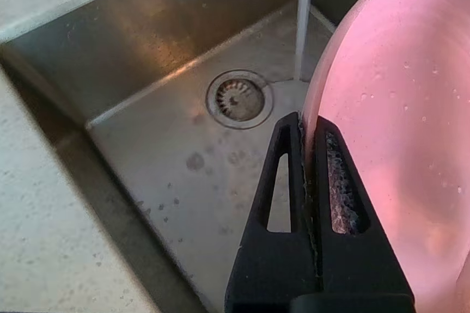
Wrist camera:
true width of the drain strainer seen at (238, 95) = 11.1 centimetres
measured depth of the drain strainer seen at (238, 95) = 60.3 centimetres
